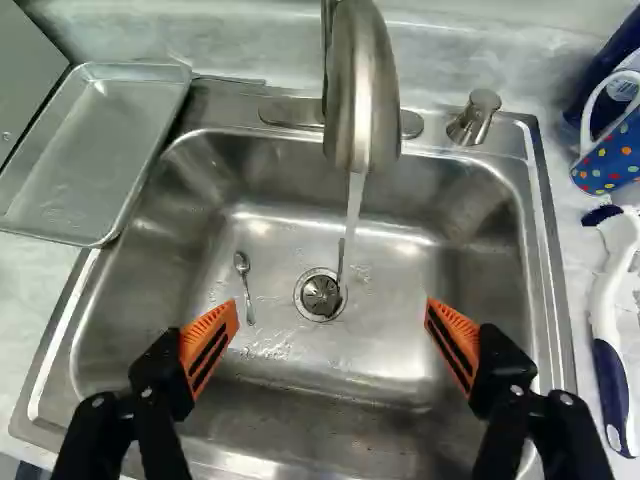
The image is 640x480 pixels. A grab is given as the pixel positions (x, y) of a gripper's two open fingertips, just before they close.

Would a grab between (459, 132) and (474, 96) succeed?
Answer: Yes

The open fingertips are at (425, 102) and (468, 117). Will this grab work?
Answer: No

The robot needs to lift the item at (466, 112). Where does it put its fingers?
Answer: [[453, 108], [495, 128]]

